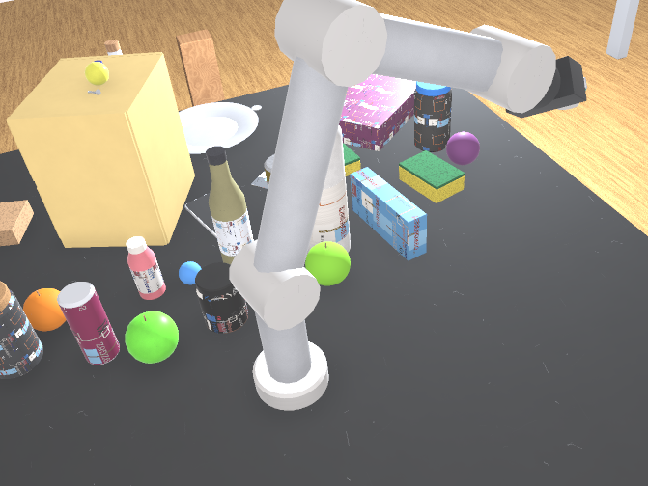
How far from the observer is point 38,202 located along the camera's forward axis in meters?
1.330

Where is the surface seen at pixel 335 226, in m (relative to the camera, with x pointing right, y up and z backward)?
(0.019, 0.028, -1.059)

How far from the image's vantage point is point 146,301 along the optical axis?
3.503 ft

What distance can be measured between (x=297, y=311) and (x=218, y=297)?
0.211 meters

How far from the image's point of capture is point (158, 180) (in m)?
1.139

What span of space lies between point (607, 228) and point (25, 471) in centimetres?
98.8

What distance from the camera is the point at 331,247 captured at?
1.029m

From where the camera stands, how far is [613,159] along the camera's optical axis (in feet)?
8.357

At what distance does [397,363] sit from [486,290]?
206mm

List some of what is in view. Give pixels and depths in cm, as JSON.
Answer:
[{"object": "sponge", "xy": [431, 176], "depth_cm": 120.7}, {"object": "box", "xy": [389, 213], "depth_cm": 108.0}, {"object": "can", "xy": [89, 322], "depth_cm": 90.8}, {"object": "plate", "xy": [216, 125], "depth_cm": 150.7}]

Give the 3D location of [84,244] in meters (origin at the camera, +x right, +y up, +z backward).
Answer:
(-0.454, -0.003, -1.192)

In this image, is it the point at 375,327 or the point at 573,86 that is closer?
the point at 573,86

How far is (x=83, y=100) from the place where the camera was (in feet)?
3.450

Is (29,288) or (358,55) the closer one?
(358,55)

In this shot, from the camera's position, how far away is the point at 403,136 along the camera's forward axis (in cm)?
140.3

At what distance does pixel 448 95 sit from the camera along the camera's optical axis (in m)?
1.265

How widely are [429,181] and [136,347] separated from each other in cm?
60.9

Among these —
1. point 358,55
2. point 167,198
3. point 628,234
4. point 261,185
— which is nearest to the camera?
point 358,55
